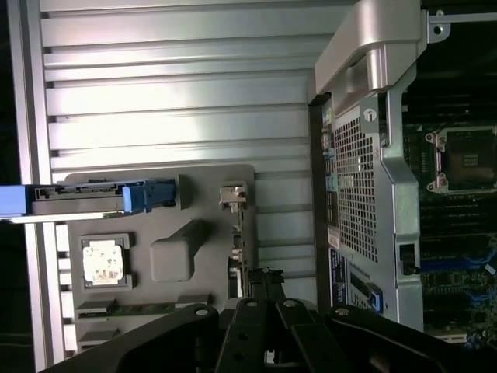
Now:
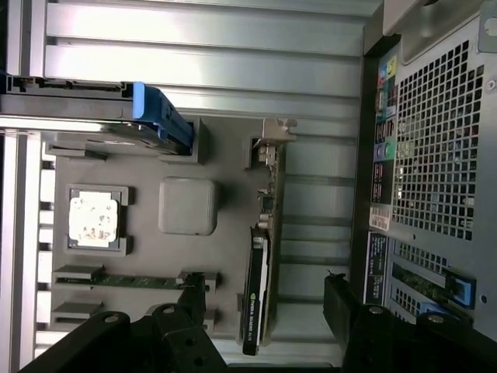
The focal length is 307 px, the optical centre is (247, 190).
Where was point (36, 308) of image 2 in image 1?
[64, 339]
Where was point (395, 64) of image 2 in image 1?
[331, 115]
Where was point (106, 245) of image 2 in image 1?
[116, 283]
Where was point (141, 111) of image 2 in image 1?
[130, 206]
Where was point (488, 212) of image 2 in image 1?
[383, 244]
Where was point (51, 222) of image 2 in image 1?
[69, 267]
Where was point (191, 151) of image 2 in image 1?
[175, 201]
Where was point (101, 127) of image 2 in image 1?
[103, 215]
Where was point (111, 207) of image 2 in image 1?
[116, 251]
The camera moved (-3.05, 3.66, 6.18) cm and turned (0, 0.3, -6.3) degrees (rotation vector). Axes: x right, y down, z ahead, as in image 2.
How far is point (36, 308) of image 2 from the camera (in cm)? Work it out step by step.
Match in image 1: (64, 339)
Lens distortion: small
With the camera's turn undone = (64, 339) rotated by (0, -0.3, 6.3) degrees = (46, 318)
Shift in x = 46 - 36 = 10 px
Pixels from centre = 46 - 247 = -201 px
Depth = (focal length * move right - pixels from centre * move ahead) / shift = (307 * (-3.05) - (-201) * 6.18) / 10 = (-936.35 - (-1242.18)) / 10 = 305.83 / 10 = 30.6 cm
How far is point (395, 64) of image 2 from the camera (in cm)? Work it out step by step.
Match in image 1: (331, 115)
Lens distortion: small
With the camera's turn undone = (331, 115) rotated by (0, -0.3, 6.3) degrees = (337, 125)
Shift in y = 125 - 64 = 61 px
Pixels from centre = 125 - 190 = -65 px
Depth = (focal length * move down - pixels from centre * move ahead) / shift = (307 * 3.66 - (-65) * 6.18) / 61 = (1123.62 - (-401.7)) / 61 = 1525.32 / 61 = 25.0 cm
